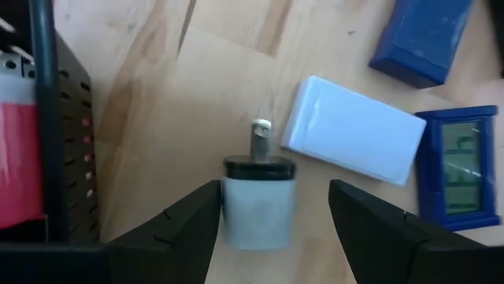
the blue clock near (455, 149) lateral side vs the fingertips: Right
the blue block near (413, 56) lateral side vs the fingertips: Right
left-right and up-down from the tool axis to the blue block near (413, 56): Right: 2.5 in, up: 2.1 in
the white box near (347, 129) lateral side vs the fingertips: Right
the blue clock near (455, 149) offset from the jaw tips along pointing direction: 0.9 in
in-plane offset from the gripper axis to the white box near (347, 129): Right: 1.3 in, up: 0.9 in
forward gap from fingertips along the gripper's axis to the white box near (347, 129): 0.5 in
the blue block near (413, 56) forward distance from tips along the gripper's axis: 1.1 in
